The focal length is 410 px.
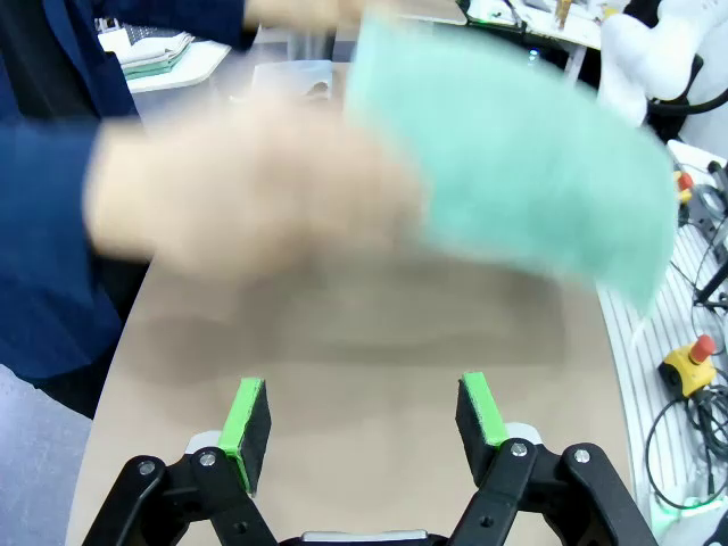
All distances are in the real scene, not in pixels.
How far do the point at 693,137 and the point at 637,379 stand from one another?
8.937 feet

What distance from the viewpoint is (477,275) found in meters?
0.508

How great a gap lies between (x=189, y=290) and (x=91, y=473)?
0.251m

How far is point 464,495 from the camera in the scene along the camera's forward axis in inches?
13.83

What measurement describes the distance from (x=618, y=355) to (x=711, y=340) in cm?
17.3

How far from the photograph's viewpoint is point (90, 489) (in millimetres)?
327

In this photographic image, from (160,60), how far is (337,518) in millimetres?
1036

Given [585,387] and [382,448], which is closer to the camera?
[382,448]

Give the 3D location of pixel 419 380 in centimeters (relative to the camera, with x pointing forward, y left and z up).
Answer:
(42.4, -6.0, -10.4)

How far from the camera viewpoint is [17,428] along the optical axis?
113.5 cm

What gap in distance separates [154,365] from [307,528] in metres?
0.243

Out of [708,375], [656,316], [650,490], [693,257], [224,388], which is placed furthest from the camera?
[693,257]

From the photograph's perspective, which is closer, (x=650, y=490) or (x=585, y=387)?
(x=585, y=387)

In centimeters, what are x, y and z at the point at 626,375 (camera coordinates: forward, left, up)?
(57.5, -43.7, -15.7)

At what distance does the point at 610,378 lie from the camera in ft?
1.385

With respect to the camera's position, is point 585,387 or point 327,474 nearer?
point 327,474

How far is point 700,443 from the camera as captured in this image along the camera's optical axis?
1.615 feet

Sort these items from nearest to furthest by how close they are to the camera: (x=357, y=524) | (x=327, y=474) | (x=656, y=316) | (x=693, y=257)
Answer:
1. (x=357, y=524)
2. (x=327, y=474)
3. (x=656, y=316)
4. (x=693, y=257)

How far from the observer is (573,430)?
0.387 metres

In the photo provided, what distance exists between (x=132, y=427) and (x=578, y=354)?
1.679 ft

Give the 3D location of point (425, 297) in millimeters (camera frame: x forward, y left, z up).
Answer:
(486, -76, -19)

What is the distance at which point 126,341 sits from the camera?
43.4 centimetres

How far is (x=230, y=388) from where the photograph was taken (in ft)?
1.346
